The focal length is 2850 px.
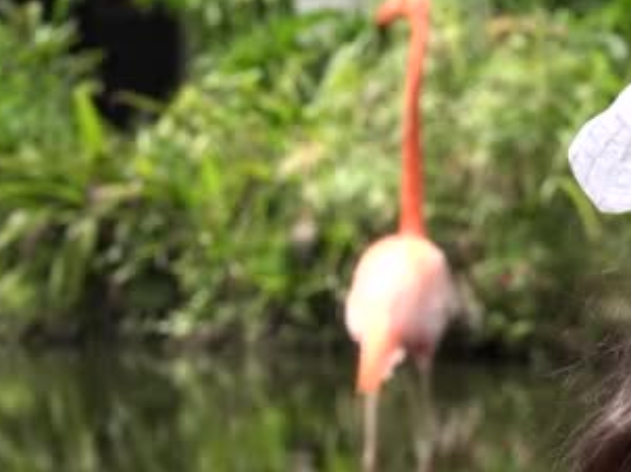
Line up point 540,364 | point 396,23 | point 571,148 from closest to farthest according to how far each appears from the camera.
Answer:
point 571,148, point 540,364, point 396,23

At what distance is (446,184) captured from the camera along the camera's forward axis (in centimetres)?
1279

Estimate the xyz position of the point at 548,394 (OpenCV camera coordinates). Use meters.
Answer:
(0.86, 0.58, 10.49)

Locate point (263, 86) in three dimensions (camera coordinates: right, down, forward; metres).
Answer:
(-0.29, -0.84, 16.03)

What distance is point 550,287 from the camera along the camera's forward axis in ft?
39.6

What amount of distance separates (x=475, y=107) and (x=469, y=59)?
0.92 metres

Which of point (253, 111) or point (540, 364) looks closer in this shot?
point (540, 364)

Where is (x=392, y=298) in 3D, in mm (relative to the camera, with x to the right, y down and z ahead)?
(215, 175, 7965)

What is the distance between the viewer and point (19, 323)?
47.8 ft

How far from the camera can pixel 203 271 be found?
14097 mm

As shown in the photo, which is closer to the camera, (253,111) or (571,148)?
(571,148)

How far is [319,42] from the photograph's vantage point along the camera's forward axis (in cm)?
1599

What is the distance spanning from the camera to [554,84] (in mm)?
12653

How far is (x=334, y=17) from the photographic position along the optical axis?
15.9 meters

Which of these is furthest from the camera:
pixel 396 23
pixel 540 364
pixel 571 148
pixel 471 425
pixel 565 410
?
pixel 396 23

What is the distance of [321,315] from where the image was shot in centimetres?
1366

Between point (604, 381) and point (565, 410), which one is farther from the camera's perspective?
point (565, 410)

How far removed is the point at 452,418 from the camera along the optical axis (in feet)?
33.9

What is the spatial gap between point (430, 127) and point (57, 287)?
8.20 ft

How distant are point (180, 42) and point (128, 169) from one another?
7921 mm

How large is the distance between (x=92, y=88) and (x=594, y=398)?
14569 millimetres

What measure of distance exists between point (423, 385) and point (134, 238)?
21.0 ft

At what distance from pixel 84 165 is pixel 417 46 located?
6976 mm
